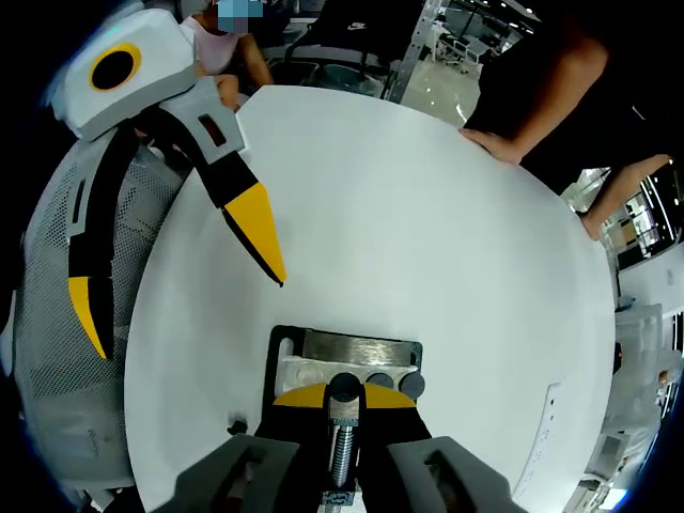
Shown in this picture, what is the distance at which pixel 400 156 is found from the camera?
0.898ft

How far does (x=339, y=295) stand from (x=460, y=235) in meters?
0.17

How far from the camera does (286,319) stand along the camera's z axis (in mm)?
193

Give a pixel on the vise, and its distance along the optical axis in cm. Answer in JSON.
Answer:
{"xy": [342, 348], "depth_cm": 15.0}

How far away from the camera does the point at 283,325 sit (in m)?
0.19

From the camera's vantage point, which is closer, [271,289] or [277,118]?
[271,289]

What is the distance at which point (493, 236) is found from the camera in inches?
10.25

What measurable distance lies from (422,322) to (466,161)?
0.906ft

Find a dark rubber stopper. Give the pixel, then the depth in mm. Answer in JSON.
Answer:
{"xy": [344, 386], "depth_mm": 116}

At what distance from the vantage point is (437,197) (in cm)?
26.2

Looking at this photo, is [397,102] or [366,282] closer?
[366,282]

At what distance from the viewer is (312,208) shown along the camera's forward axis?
228 millimetres

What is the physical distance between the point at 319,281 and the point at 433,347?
130mm

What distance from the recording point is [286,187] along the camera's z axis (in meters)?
0.23

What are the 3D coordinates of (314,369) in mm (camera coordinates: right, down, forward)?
(-20, 64, 139)

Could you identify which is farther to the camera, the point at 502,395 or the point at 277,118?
the point at 277,118

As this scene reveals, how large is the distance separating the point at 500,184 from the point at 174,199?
497mm

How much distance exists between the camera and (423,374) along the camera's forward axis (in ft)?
0.64

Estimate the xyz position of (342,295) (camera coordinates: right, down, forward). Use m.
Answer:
(-0.002, 0.022, 0.207)
